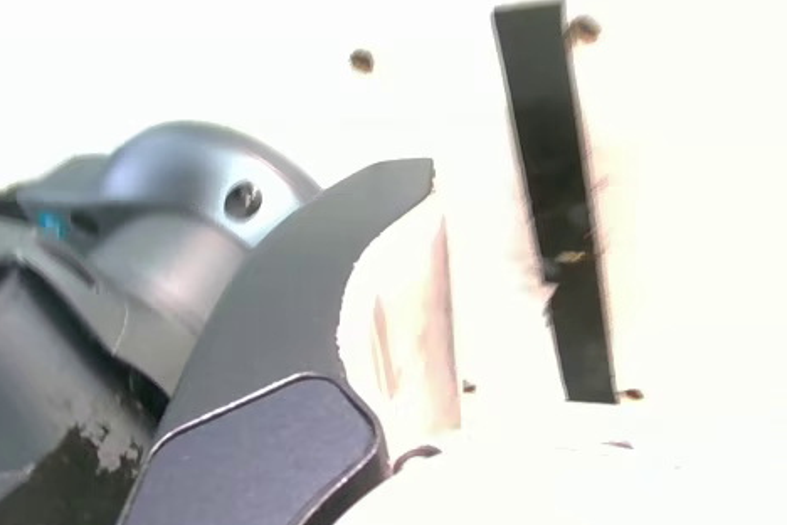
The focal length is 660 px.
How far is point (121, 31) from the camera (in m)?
0.211
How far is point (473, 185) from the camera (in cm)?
20.6
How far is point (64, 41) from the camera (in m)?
0.220
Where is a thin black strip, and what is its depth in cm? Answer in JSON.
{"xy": [535, 59], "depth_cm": 17.7}
